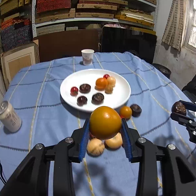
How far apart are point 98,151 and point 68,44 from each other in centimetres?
132.3

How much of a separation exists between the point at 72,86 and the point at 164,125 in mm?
347

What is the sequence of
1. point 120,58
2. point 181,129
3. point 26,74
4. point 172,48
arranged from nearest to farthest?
1. point 181,129
2. point 26,74
3. point 120,58
4. point 172,48

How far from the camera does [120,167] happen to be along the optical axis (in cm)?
19.1

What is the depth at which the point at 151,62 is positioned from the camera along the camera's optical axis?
62.40 inches

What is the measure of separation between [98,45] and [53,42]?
626 mm

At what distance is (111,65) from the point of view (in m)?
0.582

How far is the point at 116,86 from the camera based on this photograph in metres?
0.408

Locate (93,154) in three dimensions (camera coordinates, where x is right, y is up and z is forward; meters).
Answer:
(-0.011, -0.128, 0.203)

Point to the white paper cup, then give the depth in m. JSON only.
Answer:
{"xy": [87, 57], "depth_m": 0.526}

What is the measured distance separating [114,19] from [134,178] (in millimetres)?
1615

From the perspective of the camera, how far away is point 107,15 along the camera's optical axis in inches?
40.98

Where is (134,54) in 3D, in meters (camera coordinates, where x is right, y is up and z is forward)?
(0.570, 0.692, 1.412)

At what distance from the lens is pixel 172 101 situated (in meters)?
0.352

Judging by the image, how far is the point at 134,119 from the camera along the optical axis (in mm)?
297

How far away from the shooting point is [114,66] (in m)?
0.572

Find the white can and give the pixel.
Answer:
(9,117)

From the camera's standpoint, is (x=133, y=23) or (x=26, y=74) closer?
(x=26, y=74)

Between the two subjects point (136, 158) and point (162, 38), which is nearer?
point (136, 158)
